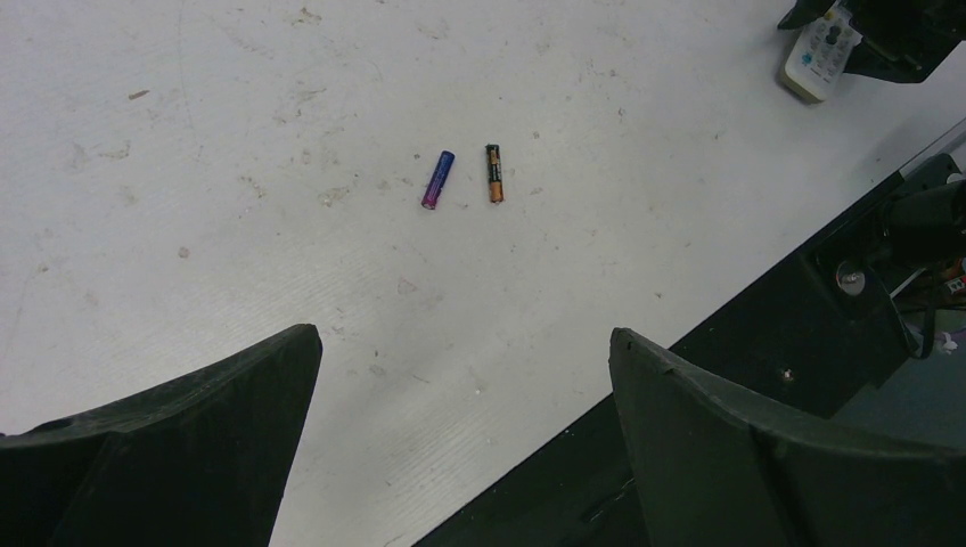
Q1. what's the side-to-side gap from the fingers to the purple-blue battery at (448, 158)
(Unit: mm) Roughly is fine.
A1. left 20

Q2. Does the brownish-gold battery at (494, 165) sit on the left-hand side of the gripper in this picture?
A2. No.

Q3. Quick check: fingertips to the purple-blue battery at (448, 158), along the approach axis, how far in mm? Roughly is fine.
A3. 207

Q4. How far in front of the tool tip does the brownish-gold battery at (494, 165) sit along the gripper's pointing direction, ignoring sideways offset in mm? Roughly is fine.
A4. 210

